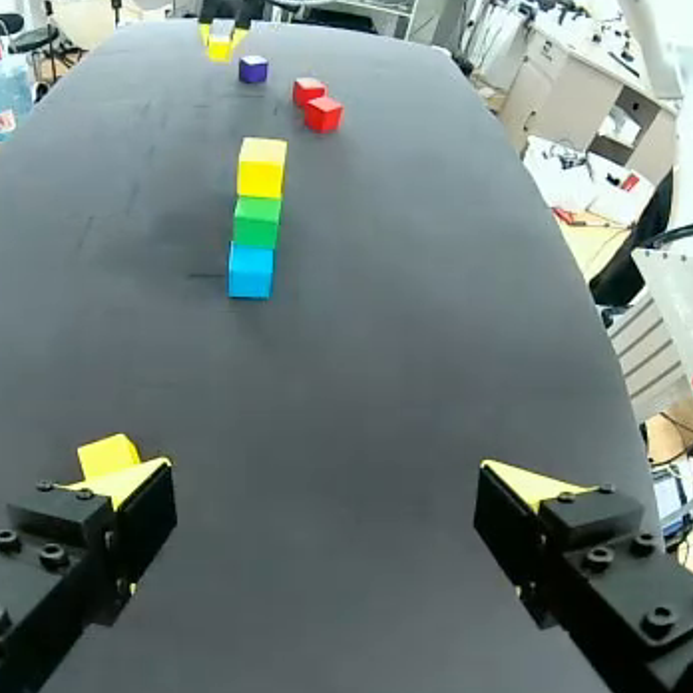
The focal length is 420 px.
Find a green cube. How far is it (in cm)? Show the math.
Pixel: (257, 216)
Endpoints: (254, 244), (259, 197)
Size in the image = sqrt((259 - 254)^2 + (244 - 197)^2) = 47 px
Real size: about 3.3 cm
Distance from the camera = focal length * real size / size in the image = 420 * 3.3 / 47 = 29.5 cm
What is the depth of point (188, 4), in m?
2.17
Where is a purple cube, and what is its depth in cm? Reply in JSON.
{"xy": [253, 66], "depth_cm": 49.1}
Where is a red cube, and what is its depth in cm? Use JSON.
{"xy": [325, 114], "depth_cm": 43.9}
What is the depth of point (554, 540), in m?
0.06
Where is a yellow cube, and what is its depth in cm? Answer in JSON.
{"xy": [261, 156], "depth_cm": 26.9}
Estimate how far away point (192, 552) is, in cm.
20.5
